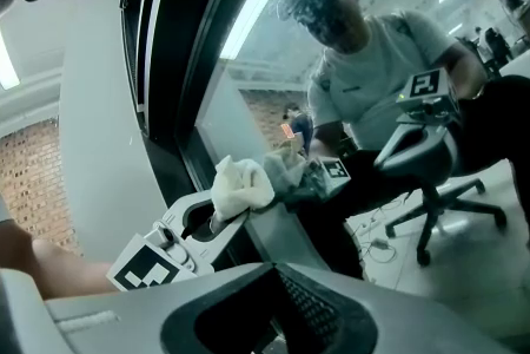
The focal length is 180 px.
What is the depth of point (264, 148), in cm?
77.8
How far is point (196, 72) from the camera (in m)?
0.359
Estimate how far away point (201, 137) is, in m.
0.599
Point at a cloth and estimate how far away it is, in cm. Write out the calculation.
Position in the image: (239, 184)
Endpoints: (211, 198), (264, 172)
Size in the image = √((264 - 211)² + (198 - 172)²) = 59 px
Real size ≈ 7.8 cm
Depth = focal length × real size / size in the image = 180 × 7.8 / 59 = 23.8 cm
